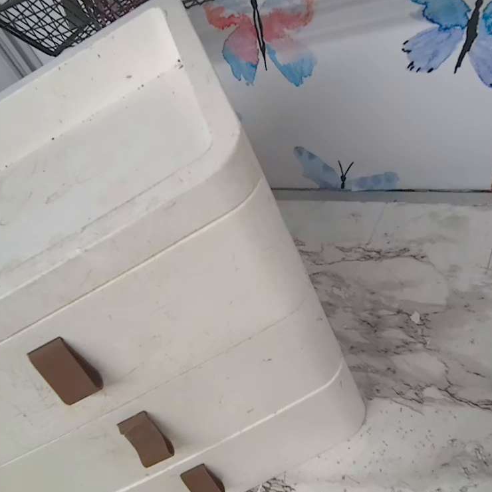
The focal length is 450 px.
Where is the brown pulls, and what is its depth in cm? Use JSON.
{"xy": [65, 371], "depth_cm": 23.1}
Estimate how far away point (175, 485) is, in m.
0.34
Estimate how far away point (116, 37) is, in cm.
30.0
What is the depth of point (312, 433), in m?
0.34
